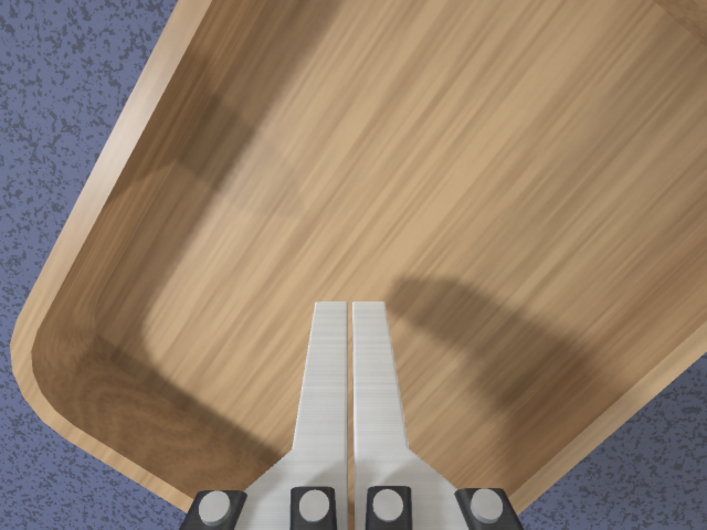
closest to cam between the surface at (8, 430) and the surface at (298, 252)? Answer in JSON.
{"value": "surface at (298, 252)"}
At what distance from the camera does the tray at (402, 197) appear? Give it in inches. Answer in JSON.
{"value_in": 5}
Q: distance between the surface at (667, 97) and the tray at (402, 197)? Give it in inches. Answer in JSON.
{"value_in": 3}
